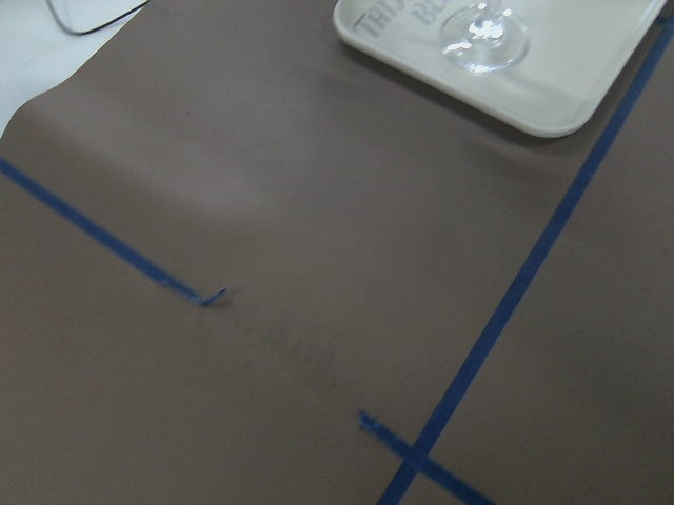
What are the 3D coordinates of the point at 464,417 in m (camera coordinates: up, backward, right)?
(-0.097, -0.292, 0.076)

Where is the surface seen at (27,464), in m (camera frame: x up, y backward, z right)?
(-0.129, -0.301, -0.191)

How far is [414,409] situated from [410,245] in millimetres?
108

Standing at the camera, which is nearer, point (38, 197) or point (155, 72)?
point (38, 197)

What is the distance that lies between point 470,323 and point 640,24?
0.286 metres

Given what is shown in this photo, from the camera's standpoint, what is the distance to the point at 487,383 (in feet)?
0.980

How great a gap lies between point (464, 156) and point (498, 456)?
204mm

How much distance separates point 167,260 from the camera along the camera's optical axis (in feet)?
1.134

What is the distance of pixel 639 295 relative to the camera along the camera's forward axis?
0.311 metres

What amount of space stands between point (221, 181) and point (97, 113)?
0.428 ft

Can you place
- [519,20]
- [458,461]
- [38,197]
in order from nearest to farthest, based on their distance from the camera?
[458,461], [38,197], [519,20]

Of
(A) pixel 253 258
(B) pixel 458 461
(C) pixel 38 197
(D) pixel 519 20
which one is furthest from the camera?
(D) pixel 519 20

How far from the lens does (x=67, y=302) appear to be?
33.9 cm

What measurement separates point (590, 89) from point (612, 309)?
0.565ft

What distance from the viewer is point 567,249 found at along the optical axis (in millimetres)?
326

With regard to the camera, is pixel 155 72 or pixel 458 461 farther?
pixel 155 72

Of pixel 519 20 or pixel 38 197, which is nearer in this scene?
pixel 38 197

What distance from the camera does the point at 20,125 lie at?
402mm

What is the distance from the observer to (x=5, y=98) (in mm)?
425

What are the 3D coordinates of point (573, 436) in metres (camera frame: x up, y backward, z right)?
(-0.105, -0.284, 0.137)

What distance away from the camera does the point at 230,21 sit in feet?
1.401

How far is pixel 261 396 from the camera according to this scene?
30.6cm

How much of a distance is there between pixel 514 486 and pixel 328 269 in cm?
17.1
